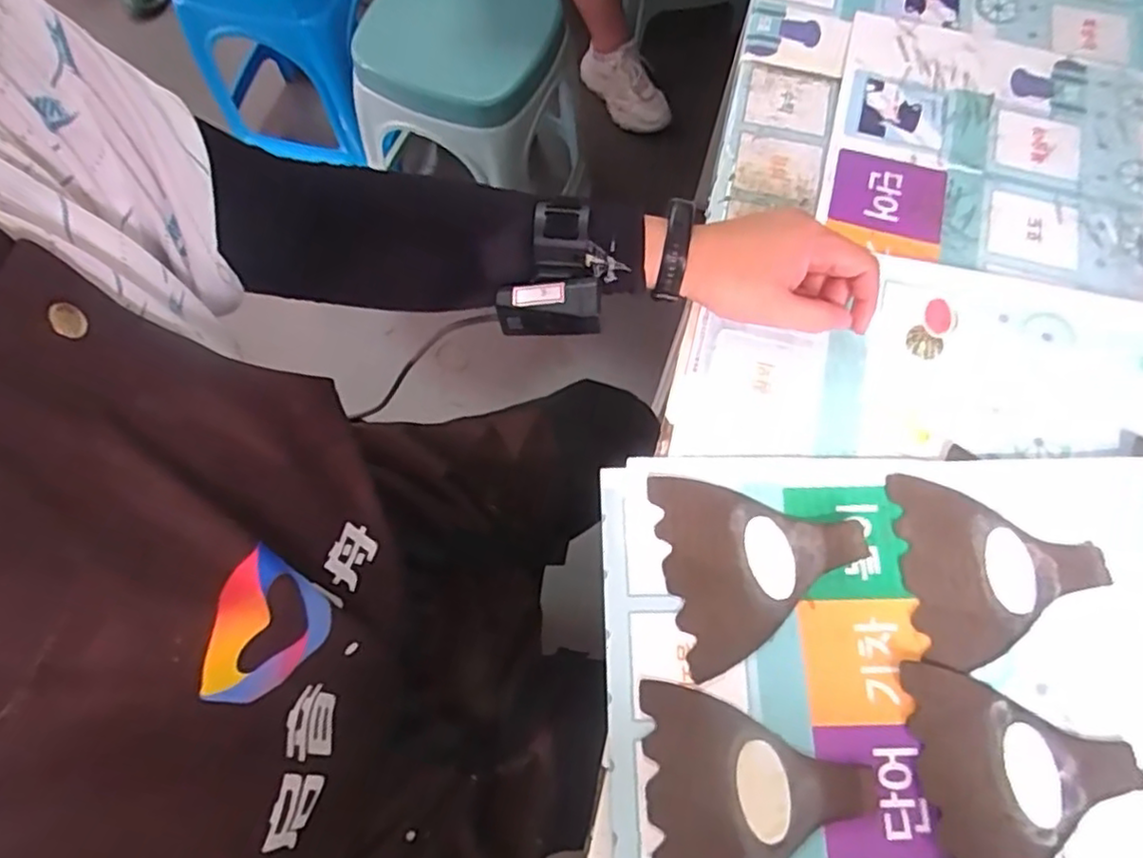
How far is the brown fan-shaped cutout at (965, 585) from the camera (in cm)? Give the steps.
Endpoints: (901, 573), (1109, 573)
Real span ≈ 12.8 cm
Apparent span = 1109 − 901 = 208 px
Focal length ≈ 660 px
Distance from the camera = focal length × real span ÷ apparent span = 660 × 12.8 ÷ 208 = 40.6 cm
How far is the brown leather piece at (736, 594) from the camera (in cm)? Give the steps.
Endpoints: (655, 535), (865, 536)
Real span ≈ 13.0 cm
Apparent span = √((865 − 655)² + (536 − 535)²) = 210 px
Distance from the camera = focal length × real span ÷ apparent span = 660 × 13.0 ÷ 210 = 40.9 cm
